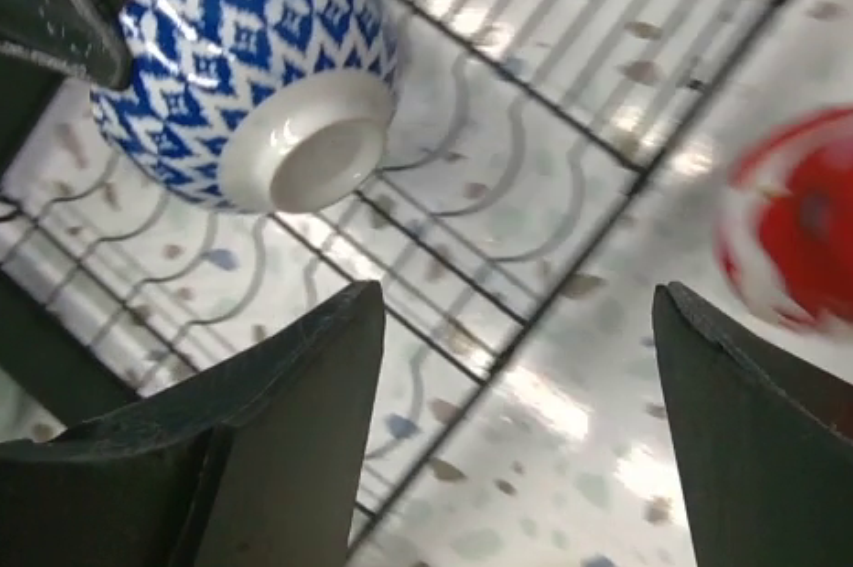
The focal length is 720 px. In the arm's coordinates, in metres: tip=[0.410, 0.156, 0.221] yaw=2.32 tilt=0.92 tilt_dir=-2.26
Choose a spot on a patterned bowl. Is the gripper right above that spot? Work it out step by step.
Patterned bowl: pixel (257, 106)
Spot straight below the gripper: (596, 257)
Offset right in the image ≈ -0.094 m
Offset up in the image ≈ 0.052 m
Image right, in the arm's axes = (cos(yaw), sin(yaw)) = (cos(2.32), sin(2.32)) = (-0.681, 0.732)
Image up, in the arm's axes = (-sin(yaw), cos(yaw)) = (-0.732, -0.681)
Move = offset right × image right + offset up × image up = -0.094 × (-0.681, 0.732) + 0.052 × (-0.732, -0.681) = (0.026, -0.104) m
Target = tip + move = (0.410, 0.156) + (0.026, -0.104) = (0.436, 0.052) m
Length of the move = √(0.026² + (-0.104)²) = 0.107 m
Lined up (within 0.02 m)? 0.107 ≥ 0.02, so no
